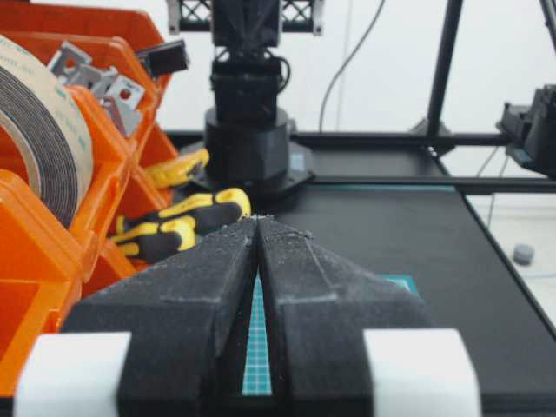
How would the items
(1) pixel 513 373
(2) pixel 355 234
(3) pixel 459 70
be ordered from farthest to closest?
(3) pixel 459 70, (2) pixel 355 234, (1) pixel 513 373

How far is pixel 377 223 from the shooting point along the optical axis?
0.73m

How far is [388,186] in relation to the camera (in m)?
0.82

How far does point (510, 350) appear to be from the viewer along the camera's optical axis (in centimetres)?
53.6

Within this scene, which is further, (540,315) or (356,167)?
(356,167)

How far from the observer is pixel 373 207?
0.77m

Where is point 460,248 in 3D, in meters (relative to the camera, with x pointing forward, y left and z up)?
(0.689, -0.241, -0.054)

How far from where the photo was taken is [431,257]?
67.0cm

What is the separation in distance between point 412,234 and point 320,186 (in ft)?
0.56

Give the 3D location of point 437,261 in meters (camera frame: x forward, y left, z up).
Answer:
(0.663, -0.203, -0.067)

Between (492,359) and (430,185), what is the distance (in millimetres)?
353

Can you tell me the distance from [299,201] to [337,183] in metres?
0.08

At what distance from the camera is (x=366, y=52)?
1767 mm

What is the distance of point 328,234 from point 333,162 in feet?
0.77

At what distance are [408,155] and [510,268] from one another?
337 millimetres

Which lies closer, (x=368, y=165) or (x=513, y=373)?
(x=513, y=373)

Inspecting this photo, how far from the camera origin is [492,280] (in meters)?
0.63

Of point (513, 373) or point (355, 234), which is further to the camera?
point (355, 234)

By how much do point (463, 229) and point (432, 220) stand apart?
0.04 m

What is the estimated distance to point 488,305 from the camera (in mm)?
595

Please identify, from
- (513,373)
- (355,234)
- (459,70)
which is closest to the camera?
(513,373)

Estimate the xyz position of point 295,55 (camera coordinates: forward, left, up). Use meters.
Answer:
(1.742, -0.088, 0.473)

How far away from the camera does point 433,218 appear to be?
748 mm
